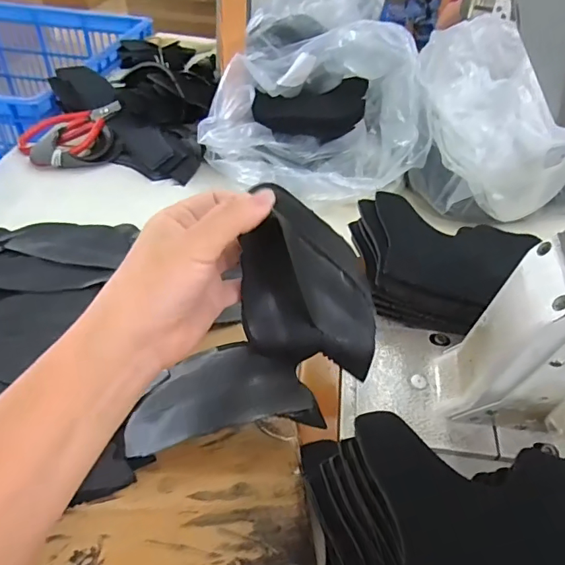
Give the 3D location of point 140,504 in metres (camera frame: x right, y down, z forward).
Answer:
(-0.092, 0.144, 0.303)

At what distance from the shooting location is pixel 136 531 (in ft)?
0.956

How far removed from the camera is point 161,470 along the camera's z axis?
31.9cm

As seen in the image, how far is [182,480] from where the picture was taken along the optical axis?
31.6 cm

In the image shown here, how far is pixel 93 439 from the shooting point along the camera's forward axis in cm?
22.2

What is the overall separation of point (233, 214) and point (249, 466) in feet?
0.606

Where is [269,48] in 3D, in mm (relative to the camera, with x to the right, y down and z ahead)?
(-15, -276, 553)

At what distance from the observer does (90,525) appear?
293mm

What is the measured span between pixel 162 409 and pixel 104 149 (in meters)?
0.423

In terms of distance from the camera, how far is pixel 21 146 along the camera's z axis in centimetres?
62.4

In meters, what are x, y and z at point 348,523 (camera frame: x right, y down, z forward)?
(0.037, 0.135, 0.263)

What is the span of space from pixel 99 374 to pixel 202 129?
41.7 cm

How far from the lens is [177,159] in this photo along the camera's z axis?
23.43 inches

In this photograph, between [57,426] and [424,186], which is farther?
[424,186]

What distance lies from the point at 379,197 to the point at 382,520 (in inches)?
10.82

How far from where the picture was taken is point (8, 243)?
1.533 ft

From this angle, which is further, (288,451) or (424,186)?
(424,186)

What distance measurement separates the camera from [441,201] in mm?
536

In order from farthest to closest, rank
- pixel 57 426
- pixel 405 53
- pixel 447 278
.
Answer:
1. pixel 405 53
2. pixel 447 278
3. pixel 57 426

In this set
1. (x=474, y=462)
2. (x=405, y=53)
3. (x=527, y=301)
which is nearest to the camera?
(x=527, y=301)

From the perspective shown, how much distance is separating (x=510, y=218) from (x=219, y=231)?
398mm

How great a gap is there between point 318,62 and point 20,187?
1.233 feet

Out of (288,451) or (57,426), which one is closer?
(57,426)
